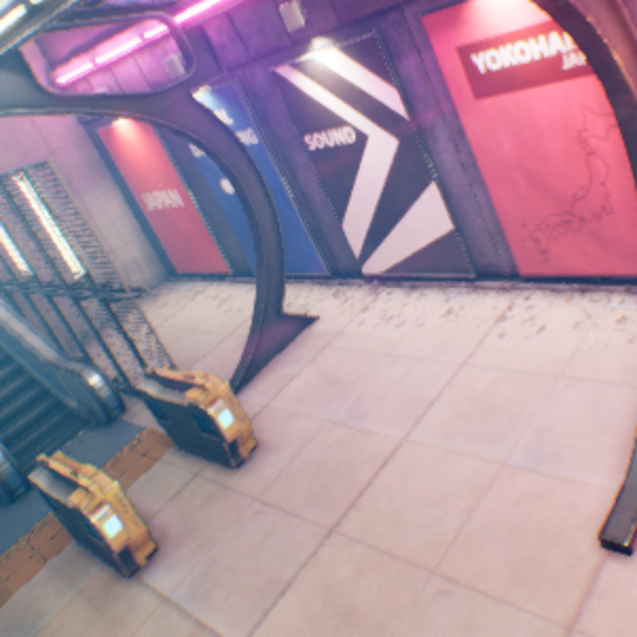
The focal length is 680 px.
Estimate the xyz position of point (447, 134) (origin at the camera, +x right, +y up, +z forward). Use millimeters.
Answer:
(1989, 2855, 9941)

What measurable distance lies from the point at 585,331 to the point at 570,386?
44.1 inches

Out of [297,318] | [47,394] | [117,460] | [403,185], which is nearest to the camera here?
[403,185]

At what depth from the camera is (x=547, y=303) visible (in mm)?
10142

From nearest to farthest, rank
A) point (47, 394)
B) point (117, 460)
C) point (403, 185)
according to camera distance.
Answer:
point (403, 185), point (117, 460), point (47, 394)

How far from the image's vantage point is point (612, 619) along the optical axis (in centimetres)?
598

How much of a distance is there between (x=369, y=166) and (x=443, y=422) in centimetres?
460

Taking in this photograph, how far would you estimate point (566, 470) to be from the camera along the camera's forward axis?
24.4ft

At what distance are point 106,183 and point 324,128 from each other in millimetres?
8830

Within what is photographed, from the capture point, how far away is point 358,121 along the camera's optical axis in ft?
35.4

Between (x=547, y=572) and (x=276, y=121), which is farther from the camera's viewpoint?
(x=276, y=121)

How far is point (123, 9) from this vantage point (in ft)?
33.5

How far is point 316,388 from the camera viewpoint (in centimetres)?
1111

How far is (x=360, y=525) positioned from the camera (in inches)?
323

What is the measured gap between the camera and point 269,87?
39.1ft

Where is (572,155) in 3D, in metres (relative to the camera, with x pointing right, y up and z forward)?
(3.40, 2.20, 8.62)

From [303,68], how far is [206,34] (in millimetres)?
1822

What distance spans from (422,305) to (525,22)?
5.28m

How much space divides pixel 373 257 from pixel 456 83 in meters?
4.32

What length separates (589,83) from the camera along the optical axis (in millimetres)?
7825

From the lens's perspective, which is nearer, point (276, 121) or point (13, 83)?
point (13, 83)

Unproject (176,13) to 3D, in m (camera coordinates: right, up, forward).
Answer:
(-2.36, 5.13, 10.80)

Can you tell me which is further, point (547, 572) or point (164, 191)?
point (164, 191)
